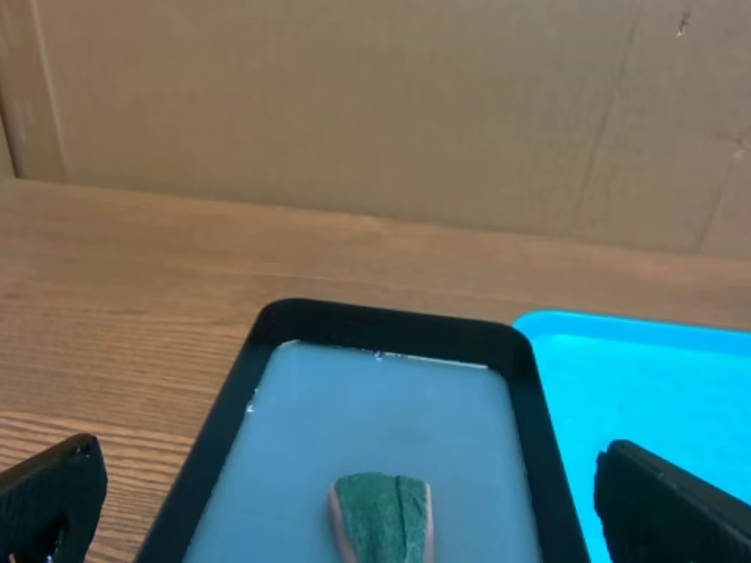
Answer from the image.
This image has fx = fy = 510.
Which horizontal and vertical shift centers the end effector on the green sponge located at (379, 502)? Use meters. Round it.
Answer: 0.01 m right and 0.13 m down
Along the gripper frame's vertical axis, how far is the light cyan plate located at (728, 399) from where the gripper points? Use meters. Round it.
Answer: 0.16 m down
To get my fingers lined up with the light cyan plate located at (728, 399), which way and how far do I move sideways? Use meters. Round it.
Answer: 0.27 m right
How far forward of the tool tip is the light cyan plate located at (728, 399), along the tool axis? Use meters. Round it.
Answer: ~0.22 m
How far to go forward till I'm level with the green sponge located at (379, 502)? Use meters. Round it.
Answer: ~0.10 m
